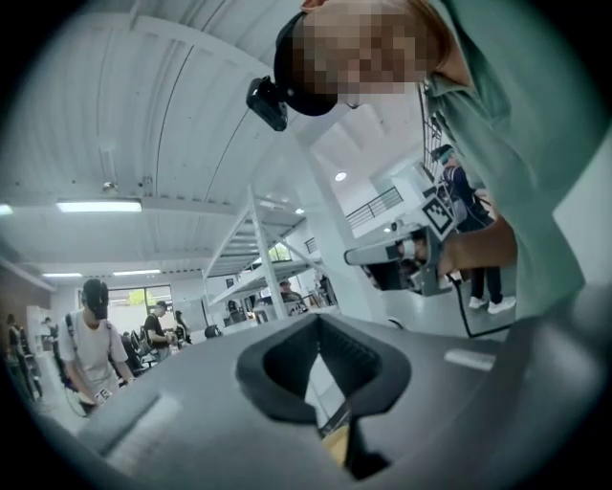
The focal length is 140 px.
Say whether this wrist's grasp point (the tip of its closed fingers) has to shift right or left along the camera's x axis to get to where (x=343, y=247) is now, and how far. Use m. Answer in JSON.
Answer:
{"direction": "right", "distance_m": 0.220}

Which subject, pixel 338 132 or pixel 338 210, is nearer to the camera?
pixel 338 210

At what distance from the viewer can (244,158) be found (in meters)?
1.608

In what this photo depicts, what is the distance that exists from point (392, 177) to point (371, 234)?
110.96 inches

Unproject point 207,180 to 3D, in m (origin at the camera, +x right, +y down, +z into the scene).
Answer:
(-1.418, -0.881, 1.662)

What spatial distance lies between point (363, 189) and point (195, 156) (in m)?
6.690

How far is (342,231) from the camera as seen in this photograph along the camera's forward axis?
1.058 m

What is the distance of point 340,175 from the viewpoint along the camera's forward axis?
6.172m

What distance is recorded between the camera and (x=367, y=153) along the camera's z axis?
19.417 ft

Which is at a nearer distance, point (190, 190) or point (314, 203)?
point (314, 203)

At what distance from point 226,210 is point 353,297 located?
230.0 cm

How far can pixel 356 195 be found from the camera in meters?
6.703

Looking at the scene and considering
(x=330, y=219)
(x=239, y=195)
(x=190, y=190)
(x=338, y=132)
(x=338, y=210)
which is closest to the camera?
(x=330, y=219)

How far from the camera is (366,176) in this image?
20.335ft

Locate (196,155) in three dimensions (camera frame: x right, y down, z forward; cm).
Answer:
(-132.6, -103.1, 126.8)

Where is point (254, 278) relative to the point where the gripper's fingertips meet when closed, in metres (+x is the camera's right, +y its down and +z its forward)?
(-0.361, 0.170, 0.760)

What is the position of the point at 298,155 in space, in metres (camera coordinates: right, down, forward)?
(-0.111, -0.843, 1.248)

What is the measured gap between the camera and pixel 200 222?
2.396m

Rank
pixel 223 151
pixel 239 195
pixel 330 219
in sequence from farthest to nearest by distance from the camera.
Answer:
1. pixel 239 195
2. pixel 223 151
3. pixel 330 219

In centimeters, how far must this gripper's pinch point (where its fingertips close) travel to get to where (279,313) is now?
68.7

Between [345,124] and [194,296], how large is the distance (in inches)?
318.14

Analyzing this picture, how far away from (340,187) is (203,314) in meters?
7.881

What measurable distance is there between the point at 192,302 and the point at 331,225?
5106 mm

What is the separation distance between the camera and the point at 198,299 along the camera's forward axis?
386.7 cm

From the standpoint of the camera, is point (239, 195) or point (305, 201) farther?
point (239, 195)

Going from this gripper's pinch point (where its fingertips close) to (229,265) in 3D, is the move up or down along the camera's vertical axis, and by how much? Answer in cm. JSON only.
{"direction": "down", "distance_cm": 25.9}

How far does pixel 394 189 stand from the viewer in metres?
5.631
